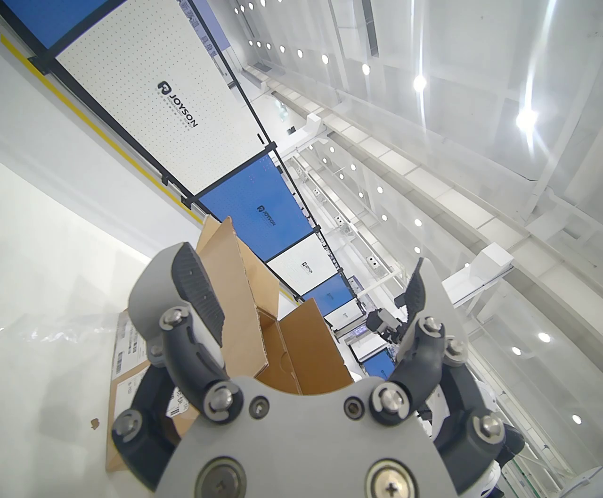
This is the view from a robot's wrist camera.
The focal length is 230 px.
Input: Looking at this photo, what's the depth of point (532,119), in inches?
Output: 122.7 inches from the camera.
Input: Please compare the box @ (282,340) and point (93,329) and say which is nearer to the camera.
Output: point (93,329)
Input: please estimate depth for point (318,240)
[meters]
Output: Estimated at 3.688 meters.
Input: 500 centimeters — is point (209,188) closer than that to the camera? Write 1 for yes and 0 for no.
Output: 1
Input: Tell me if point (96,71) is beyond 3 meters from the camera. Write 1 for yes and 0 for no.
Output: 0
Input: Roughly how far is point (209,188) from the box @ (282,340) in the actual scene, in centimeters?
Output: Approximately 232.7 centimeters.
